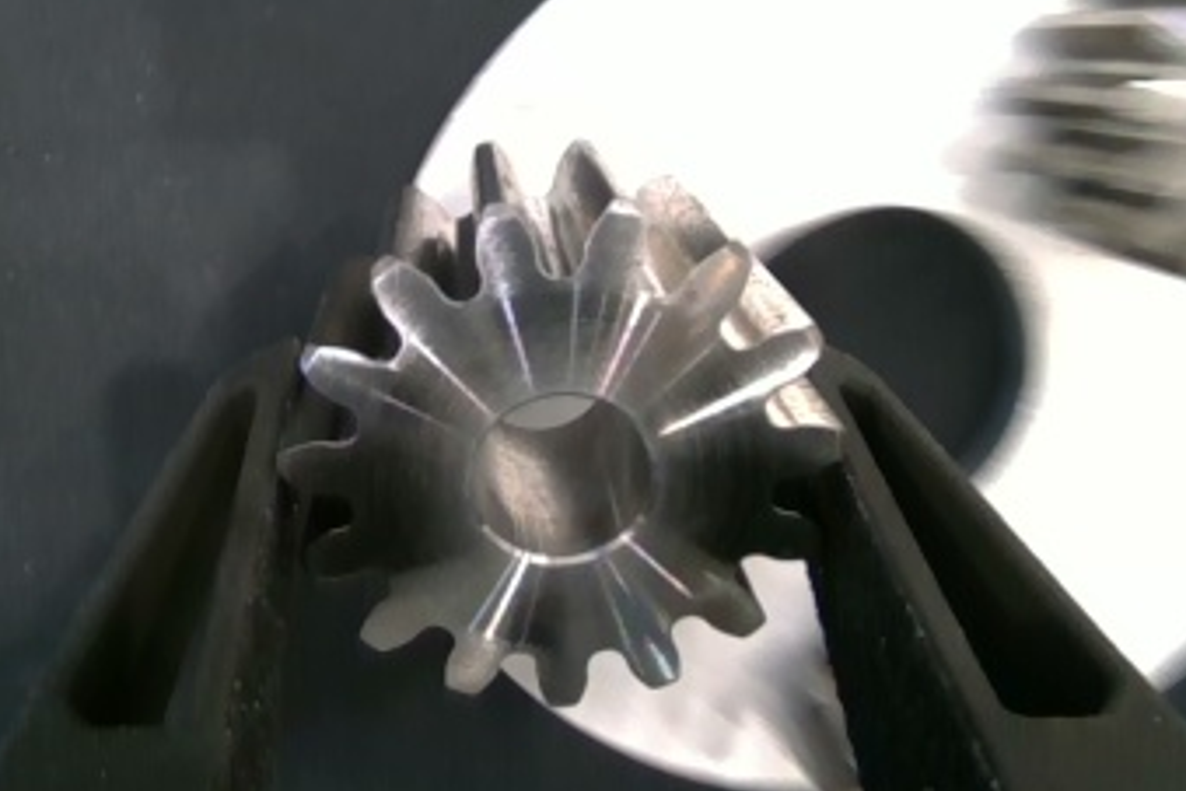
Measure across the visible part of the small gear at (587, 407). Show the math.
Actual size ≈ 4.5 cm
Opposite edges: (437, 629), (713, 224)
Size in pixels = sqrt((713 - 437)^2 + (629 - 224)^2) = 490 px
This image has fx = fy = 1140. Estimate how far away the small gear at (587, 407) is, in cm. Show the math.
Depth = focal length * actual size / size in pixels = 1140 * 4.5 / 490 = 10.5 cm
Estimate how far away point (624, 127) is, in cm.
14.7
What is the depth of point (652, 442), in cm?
9.8
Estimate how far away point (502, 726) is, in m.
0.187
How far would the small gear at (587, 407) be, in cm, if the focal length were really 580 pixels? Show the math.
Depth = focal length * actual size / size in pixels = 580 * 4.5 / 490 = 5.3 cm
